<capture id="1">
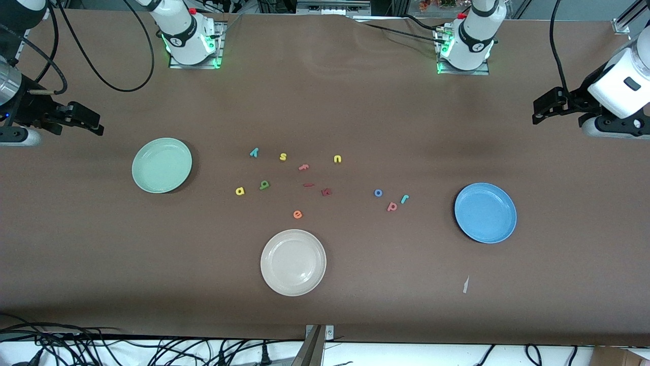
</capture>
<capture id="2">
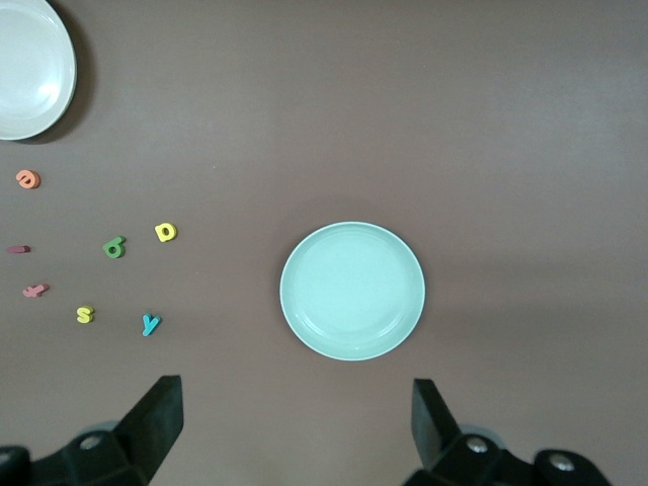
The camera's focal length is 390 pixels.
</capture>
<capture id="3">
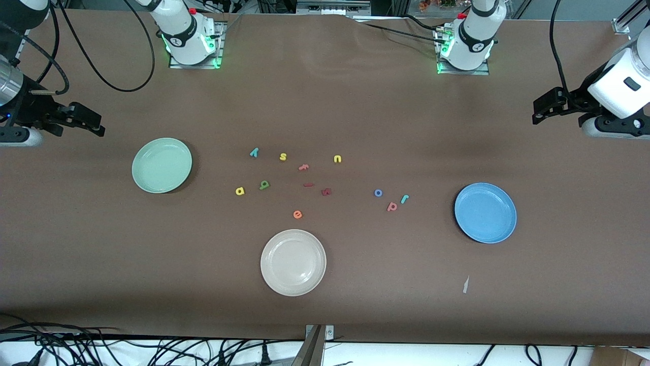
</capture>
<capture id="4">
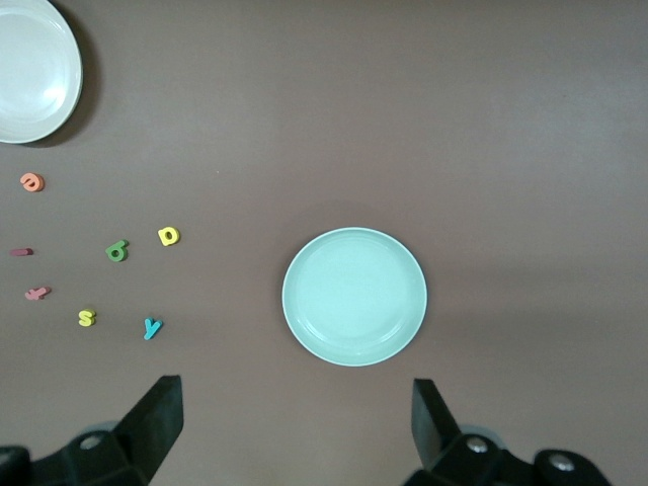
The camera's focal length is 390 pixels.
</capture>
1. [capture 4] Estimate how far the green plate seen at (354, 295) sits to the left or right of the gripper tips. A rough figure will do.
right 5 cm
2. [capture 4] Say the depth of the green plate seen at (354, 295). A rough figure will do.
56 cm
